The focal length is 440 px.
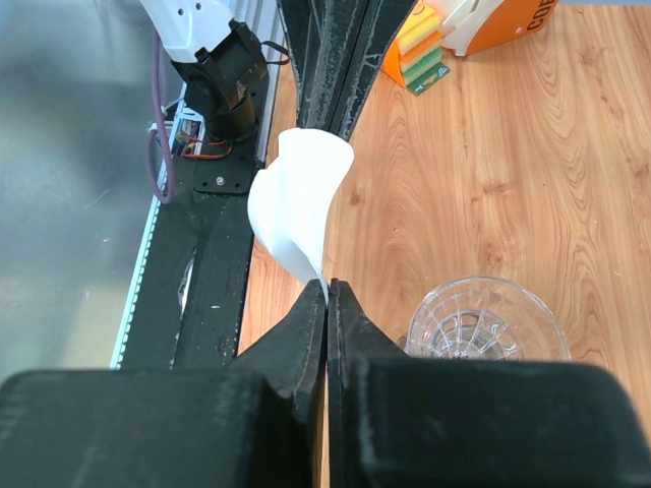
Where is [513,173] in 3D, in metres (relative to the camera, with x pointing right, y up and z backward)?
(0.230, 0.087, -0.530)

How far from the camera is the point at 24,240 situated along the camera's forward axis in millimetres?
518

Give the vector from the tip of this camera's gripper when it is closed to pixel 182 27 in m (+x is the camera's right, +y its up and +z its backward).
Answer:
(-0.126, 0.216, -0.249)

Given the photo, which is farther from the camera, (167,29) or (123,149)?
(123,149)

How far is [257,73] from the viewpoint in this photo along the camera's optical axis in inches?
18.18

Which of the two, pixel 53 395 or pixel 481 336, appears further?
pixel 481 336

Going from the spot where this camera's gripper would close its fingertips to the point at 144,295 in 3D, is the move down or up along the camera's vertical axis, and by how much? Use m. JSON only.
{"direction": "down", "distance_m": 0.040}

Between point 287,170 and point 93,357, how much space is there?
17.11 inches

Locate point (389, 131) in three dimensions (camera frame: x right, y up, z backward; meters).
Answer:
(0.082, 0.145, -0.560)

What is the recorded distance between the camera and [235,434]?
0.107 ft

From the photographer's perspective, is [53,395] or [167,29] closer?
[53,395]

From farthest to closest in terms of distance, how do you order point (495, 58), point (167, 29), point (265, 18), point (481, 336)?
point (265, 18)
point (495, 58)
point (167, 29)
point (481, 336)

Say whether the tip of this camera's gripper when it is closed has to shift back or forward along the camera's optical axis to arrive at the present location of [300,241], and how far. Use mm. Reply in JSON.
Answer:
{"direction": "back", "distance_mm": 30}

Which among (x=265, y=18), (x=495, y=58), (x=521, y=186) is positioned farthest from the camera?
(x=265, y=18)

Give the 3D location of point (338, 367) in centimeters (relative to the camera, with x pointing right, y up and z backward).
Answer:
(0.2, -2.2, -7.8)

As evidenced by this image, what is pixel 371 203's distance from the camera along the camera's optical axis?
1.710 ft

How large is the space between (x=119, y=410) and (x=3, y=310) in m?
0.571

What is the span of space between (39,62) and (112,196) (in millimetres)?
275

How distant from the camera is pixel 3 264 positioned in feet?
1.661

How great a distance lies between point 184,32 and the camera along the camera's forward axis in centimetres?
40.0

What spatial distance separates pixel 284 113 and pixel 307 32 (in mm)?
450

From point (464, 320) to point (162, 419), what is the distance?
0.324 meters

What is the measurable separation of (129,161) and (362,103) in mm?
507

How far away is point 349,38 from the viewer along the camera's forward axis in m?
0.113

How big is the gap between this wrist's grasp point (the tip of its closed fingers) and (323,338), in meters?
0.054

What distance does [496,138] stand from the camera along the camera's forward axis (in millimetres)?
550

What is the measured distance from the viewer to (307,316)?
0.109 meters
